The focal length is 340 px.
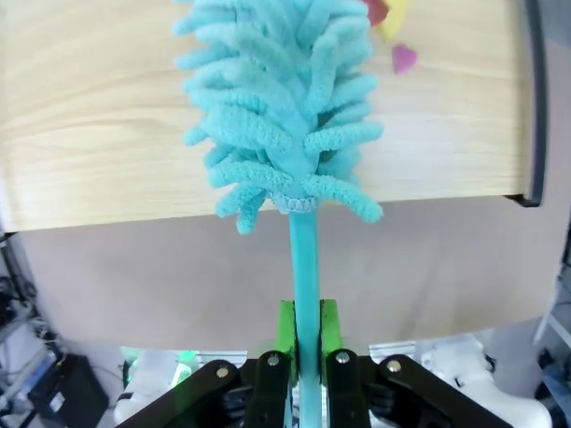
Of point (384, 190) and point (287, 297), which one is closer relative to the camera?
point (384, 190)

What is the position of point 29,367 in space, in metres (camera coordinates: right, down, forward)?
(-1.726, 1.019, 1.617)

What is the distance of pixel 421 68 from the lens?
165 mm

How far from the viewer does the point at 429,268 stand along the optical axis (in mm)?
574

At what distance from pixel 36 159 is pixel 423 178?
0.259 meters

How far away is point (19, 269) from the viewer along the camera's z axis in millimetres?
1668

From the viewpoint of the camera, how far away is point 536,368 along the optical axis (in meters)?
1.719

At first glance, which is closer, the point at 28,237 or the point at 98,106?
the point at 98,106

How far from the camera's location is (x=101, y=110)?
0.594 ft

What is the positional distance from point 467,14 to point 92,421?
2608 mm

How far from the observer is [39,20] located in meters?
0.162

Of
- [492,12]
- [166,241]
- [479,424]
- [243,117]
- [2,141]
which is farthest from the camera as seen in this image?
[166,241]

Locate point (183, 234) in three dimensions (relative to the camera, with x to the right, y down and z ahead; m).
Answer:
(-0.181, 0.036, 0.578)

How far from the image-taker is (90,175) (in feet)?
0.638

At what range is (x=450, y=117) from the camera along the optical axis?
17.2 centimetres

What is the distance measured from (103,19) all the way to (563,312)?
2.464 m

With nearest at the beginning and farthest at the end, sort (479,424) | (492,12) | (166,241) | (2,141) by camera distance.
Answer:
(479,424) → (492,12) → (2,141) → (166,241)

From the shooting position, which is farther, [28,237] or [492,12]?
[28,237]

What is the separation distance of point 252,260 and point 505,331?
5.985ft

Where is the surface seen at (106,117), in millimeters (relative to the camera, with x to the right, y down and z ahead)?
(-110, -60, 182)

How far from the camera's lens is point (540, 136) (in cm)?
15.6

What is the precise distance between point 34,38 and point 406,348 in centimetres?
92.8

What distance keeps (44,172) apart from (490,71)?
300mm
